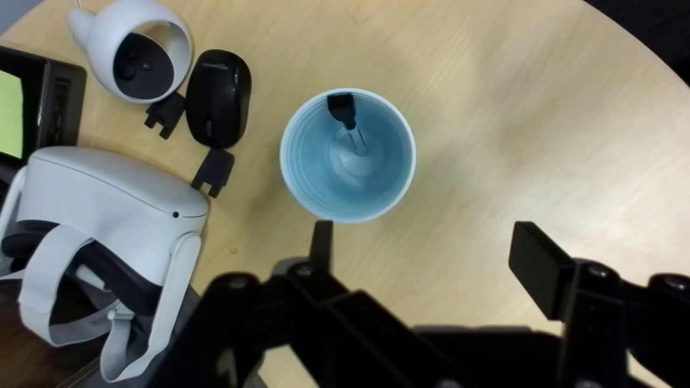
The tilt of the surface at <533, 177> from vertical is 90 degrees.
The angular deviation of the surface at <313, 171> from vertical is 4 degrees.
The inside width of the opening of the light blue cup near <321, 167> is 8.8 centimetres.
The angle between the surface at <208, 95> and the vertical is 79 degrees.
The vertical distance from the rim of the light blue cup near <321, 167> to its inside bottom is 11.6 centimetres.
